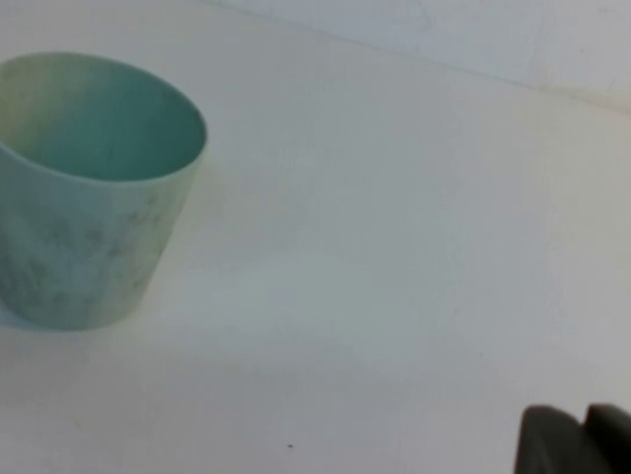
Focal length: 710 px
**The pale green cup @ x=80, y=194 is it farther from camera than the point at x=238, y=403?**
No

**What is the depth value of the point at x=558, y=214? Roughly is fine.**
About 48 centimeters from the camera.

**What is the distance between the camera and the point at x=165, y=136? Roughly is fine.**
28 centimeters, roughly.

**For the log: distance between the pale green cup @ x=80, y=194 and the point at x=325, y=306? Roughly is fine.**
Straight line: 15 centimeters.

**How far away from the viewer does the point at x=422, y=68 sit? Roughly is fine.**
The camera is 60 centimeters from the point at x=422, y=68.

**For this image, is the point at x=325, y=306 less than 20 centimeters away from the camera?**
No

